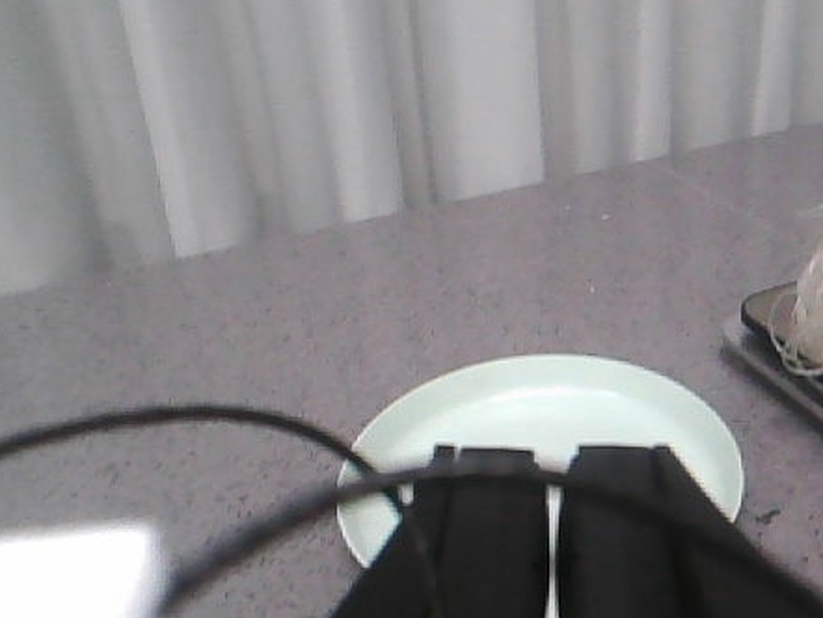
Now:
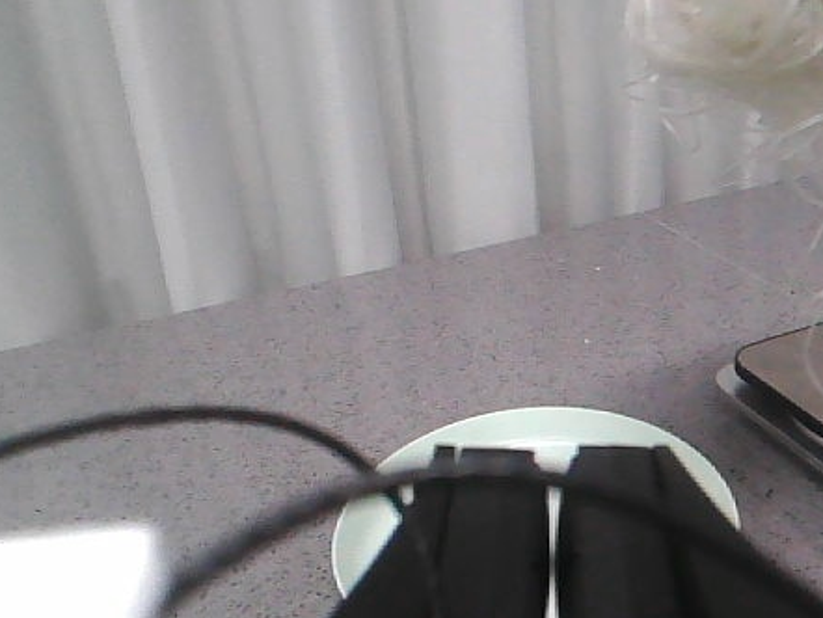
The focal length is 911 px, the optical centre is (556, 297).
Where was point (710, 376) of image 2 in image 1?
[716, 325]
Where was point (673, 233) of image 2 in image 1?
[680, 180]
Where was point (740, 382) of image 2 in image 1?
[746, 331]
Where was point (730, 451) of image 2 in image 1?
[735, 401]
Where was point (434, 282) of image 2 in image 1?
[439, 228]
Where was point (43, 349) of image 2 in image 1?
[46, 292]
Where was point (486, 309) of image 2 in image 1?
[491, 257]
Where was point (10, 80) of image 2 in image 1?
[6, 18]
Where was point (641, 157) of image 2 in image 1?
[649, 102]
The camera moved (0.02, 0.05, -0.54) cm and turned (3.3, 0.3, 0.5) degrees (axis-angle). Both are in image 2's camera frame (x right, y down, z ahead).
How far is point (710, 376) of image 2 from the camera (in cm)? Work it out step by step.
In image 1: (716, 325)
Lens distortion: small
Corrected for the turn = (716, 325) rotated by (-3.3, -0.3, -0.5) degrees = (712, 376)
Shift in x = 712 - 710 = 2 px, too small to triangulate
Estimated depth ~ 56.5 cm
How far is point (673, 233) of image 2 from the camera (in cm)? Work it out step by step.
In image 1: (680, 180)
Lens distortion: small
Corrected for the turn = (680, 180) rotated by (-3.3, -0.3, -0.5) degrees = (674, 232)
Shift in x = 674 - 673 = 1 px, too small to triangulate
Estimated depth ~ 79.2 cm
